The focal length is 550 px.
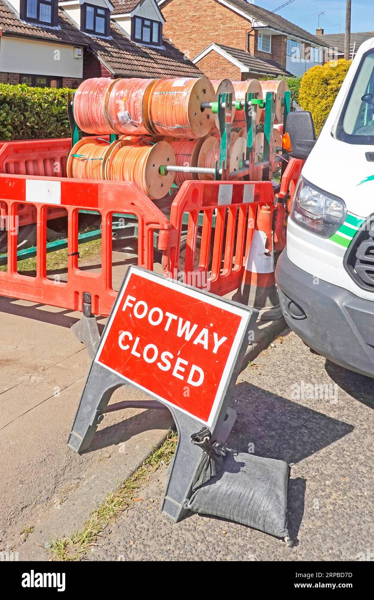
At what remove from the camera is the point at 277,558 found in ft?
8.20

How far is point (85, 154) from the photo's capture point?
6.18 metres

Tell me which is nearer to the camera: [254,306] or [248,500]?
[248,500]

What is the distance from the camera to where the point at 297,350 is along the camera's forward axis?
476 cm

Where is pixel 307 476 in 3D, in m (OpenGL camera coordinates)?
(0.68, -0.99, -3.07)

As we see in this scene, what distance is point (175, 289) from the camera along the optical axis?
118 inches

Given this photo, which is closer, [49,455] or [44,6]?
[49,455]

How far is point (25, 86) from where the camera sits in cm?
1043

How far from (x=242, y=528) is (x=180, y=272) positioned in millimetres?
2368

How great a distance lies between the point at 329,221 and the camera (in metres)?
3.36

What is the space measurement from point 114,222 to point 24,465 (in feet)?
16.0

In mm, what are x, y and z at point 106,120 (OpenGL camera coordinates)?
(-925, 2076, -6293)

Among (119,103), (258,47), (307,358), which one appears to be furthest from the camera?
(258,47)

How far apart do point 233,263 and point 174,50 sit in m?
28.2

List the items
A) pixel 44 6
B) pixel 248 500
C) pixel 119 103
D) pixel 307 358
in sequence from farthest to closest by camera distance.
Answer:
pixel 44 6, pixel 119 103, pixel 307 358, pixel 248 500

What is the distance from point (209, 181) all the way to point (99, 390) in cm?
204

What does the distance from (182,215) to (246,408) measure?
1.50 metres

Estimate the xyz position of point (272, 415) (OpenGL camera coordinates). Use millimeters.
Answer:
(579, -783, -3684)

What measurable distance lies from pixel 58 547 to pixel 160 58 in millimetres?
29030

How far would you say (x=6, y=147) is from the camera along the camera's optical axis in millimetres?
5719

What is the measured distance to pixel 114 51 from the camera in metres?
25.6

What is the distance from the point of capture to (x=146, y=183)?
5.68 metres

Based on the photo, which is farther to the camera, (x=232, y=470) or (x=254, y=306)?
(x=254, y=306)
